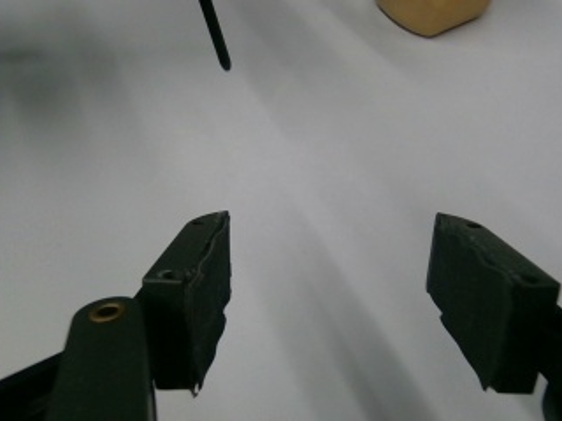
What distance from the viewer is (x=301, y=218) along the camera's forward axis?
0.635 feet

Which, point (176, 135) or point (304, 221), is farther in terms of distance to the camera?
point (176, 135)

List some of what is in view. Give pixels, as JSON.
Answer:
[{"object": "tan cup", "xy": [431, 14]}]

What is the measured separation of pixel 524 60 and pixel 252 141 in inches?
6.75

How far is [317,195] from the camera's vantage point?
0.653 ft

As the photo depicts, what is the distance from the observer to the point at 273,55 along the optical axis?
0.27 meters

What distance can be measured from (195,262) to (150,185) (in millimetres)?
159

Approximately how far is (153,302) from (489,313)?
0.213 feet

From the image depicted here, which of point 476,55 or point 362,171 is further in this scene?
point 476,55

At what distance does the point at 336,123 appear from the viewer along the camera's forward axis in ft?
0.73

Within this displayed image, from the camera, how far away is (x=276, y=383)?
15.5 cm

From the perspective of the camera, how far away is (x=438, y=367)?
14.8 centimetres

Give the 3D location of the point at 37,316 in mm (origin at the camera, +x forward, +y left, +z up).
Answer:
(190, 119, -52)

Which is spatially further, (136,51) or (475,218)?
(136,51)

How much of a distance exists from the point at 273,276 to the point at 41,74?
0.832 ft

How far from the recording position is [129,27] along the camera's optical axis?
1.028ft

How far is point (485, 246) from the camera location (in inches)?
3.14

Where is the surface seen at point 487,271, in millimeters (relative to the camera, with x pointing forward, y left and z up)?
(75, -41, -12)
